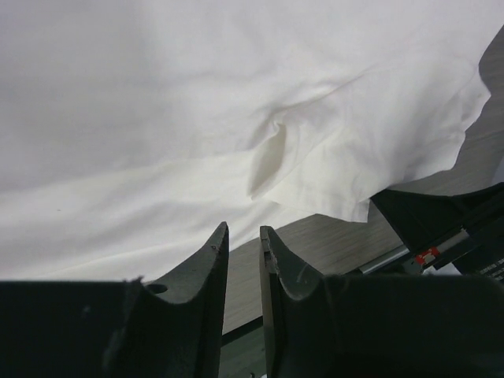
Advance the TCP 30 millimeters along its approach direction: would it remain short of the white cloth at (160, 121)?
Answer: Yes
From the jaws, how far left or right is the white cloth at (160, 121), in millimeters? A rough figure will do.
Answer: Left by 52 millimeters
